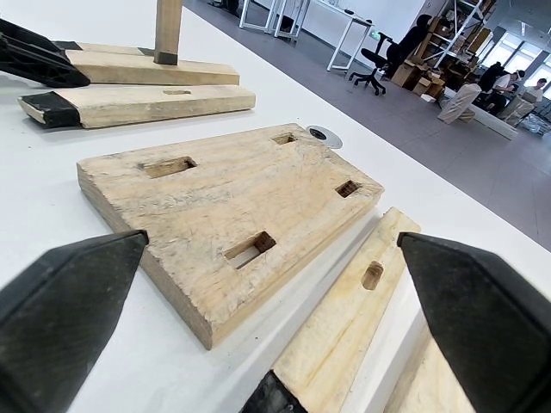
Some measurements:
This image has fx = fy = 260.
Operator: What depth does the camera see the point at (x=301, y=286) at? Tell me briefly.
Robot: Roughly 18.2cm from the viewpoint.
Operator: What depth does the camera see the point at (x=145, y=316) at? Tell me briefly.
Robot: Roughly 13.4cm from the viewpoint.
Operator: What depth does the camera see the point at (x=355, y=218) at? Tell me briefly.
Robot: Roughly 24.3cm from the viewpoint.
